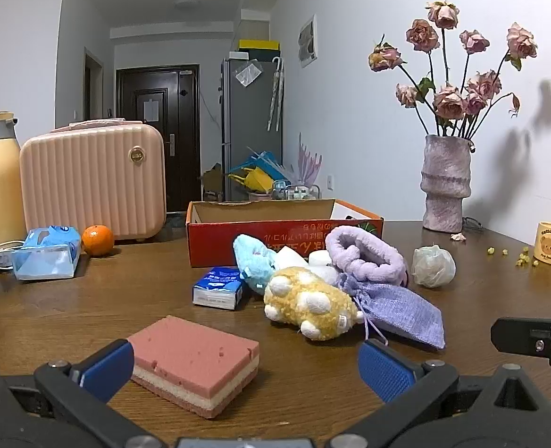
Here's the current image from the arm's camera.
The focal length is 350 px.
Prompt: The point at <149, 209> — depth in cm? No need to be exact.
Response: Roughly 67 centimetres

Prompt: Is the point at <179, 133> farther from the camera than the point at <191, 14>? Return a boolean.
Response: True

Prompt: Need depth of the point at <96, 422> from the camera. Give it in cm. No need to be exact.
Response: Roughly 6 centimetres

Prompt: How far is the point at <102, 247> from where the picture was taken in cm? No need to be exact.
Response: Roughly 59 centimetres

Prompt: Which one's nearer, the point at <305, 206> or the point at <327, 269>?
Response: The point at <327, 269>

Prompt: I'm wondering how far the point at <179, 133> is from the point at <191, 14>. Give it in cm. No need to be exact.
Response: Roughly 173 centimetres

